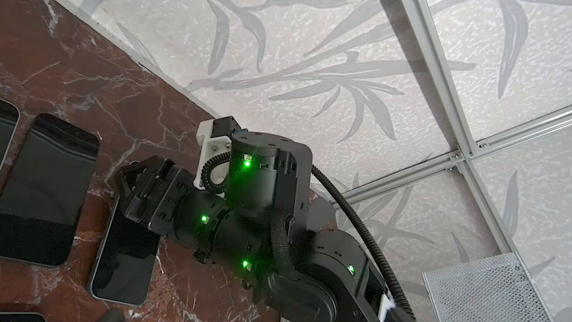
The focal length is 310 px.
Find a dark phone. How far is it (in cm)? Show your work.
Location: (130, 245)
Edge pixels: (100, 248), (154, 263)
Apparent size = √((154 - 100)² + (263 - 248)²) = 56 px
Physical size ≈ 6.7 cm
Distance from the camera = focal length · physical size / apparent size = 310 · 6.7 / 56 = 37.1 cm
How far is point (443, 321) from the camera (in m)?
0.648
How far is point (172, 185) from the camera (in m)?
0.308
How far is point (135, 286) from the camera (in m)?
0.352
